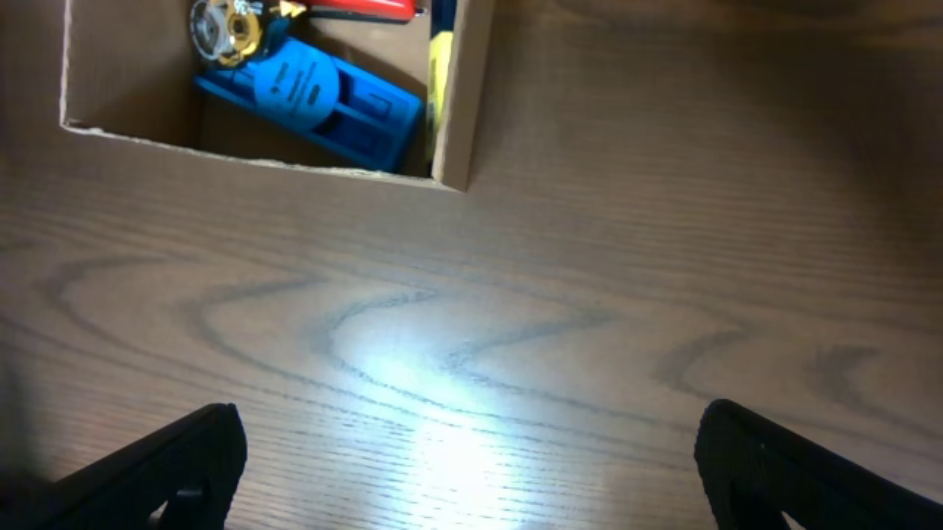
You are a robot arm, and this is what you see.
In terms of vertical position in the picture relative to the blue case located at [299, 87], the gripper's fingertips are further down.
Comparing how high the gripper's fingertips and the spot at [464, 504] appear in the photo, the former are higher.
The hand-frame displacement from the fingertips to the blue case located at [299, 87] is 4.0 in left, 1.9 in up and 9.1 in forward.
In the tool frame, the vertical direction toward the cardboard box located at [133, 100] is up.
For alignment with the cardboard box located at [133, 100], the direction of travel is left.
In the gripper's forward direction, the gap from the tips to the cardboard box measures 8.1 in.
